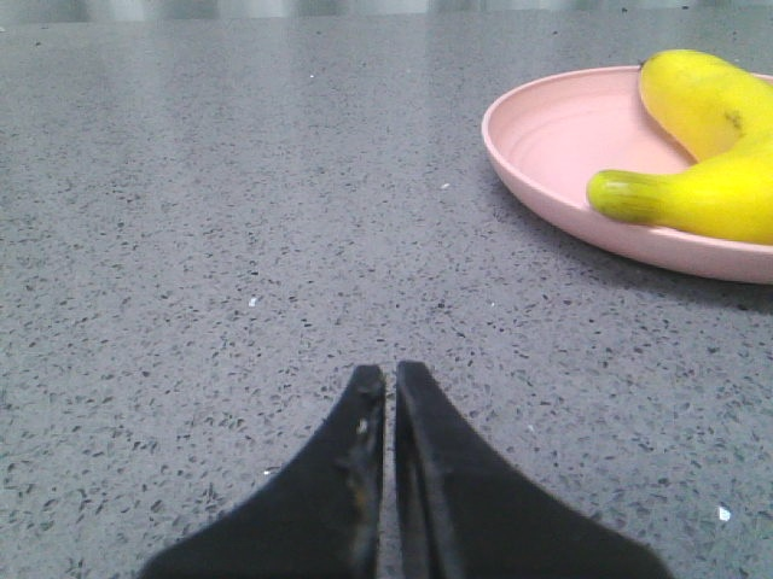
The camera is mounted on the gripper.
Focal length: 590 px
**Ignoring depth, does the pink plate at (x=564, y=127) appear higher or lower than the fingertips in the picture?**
higher

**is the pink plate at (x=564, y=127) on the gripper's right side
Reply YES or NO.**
YES

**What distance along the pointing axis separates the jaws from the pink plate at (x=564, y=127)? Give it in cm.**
23.8cm

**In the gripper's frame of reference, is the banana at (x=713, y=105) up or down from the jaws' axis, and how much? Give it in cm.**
up by 4.4cm

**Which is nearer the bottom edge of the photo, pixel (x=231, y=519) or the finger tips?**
pixel (x=231, y=519)

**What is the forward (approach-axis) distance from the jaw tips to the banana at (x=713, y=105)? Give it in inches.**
7.1in

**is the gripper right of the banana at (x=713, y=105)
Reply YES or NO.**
NO

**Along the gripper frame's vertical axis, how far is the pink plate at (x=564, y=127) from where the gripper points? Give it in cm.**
up by 2.8cm

